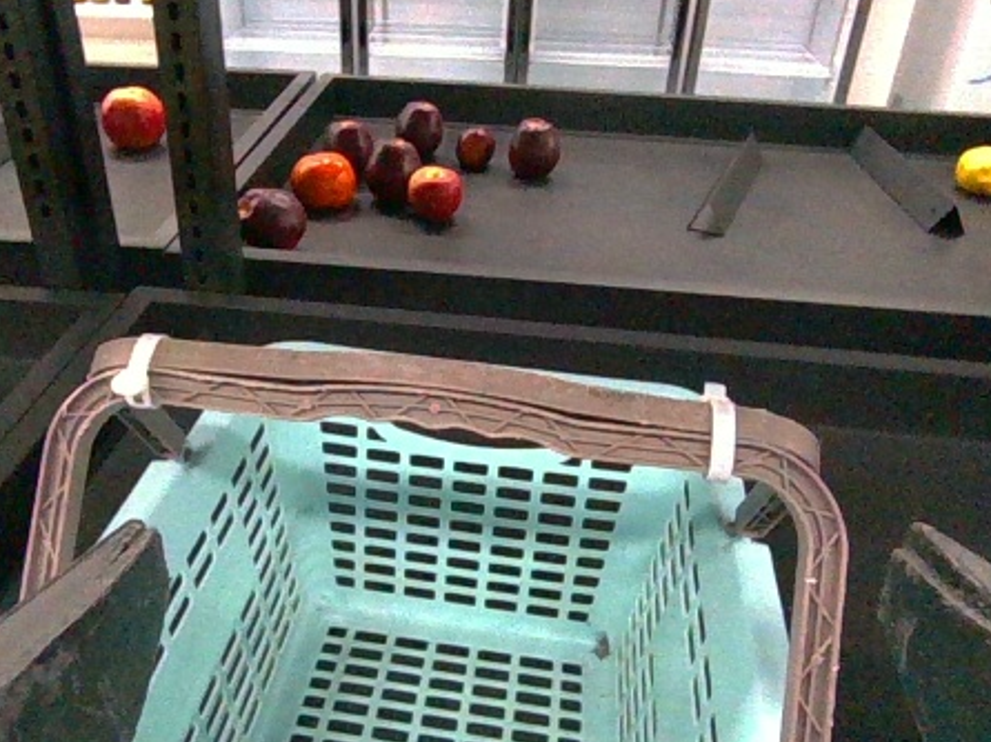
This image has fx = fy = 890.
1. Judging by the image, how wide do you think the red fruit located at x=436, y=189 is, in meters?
It measures about 0.076 m.
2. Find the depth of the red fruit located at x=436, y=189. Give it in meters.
Around 1.202 m.
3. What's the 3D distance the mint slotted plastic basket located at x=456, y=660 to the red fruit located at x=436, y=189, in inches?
They're about 29.8 in apart.
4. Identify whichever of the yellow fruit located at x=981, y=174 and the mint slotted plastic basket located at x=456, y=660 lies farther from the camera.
The yellow fruit is farther.
